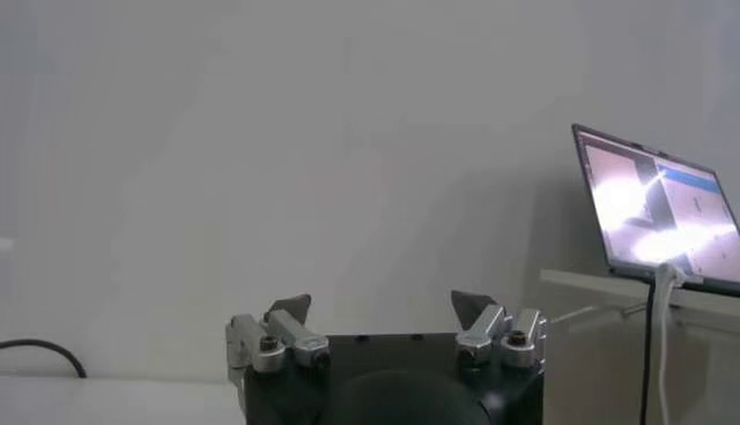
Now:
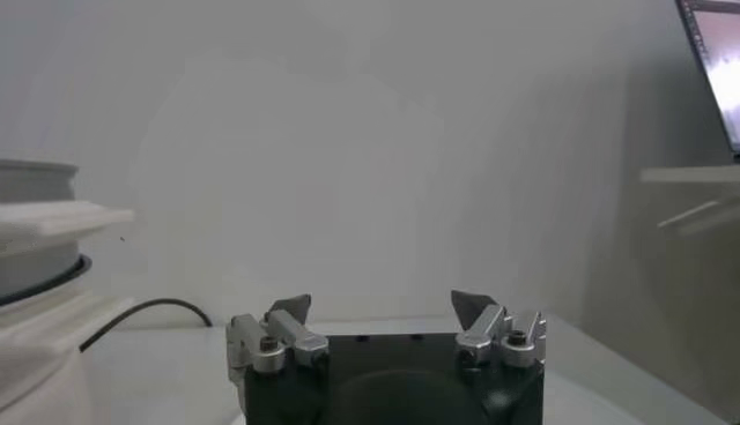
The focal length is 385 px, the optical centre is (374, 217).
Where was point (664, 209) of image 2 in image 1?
[556, 307]
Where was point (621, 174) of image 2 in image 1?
[524, 271]
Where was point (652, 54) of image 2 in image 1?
[554, 173]
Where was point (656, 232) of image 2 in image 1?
[549, 327]
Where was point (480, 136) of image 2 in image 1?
[405, 217]
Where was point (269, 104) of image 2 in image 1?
[207, 152]
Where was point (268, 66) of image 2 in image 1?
[213, 116]
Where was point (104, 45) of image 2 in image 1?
[38, 61]
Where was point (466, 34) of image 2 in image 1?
[404, 125]
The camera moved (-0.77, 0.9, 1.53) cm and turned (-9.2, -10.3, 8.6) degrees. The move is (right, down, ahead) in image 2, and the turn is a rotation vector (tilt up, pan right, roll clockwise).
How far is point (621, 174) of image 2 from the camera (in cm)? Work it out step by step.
Same point in image 1: (524, 271)
Lens distortion: small
Corrected for the turn = (524, 271) rotated by (9.2, 10.3, -8.6) degrees = (612, 180)
Disparity in x = 612 - 621 = -9 px, too small to triangulate
Depth ≈ 60.0 cm
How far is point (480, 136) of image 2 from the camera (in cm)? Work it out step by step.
Same point in image 1: (405, 217)
Lens distortion: small
Corrected for the turn = (405, 217) rotated by (9.2, 10.3, -8.6) degrees = (472, 143)
Disparity in x = 472 - 480 = -8 px, too small to triangulate
Depth ≈ 57.2 cm
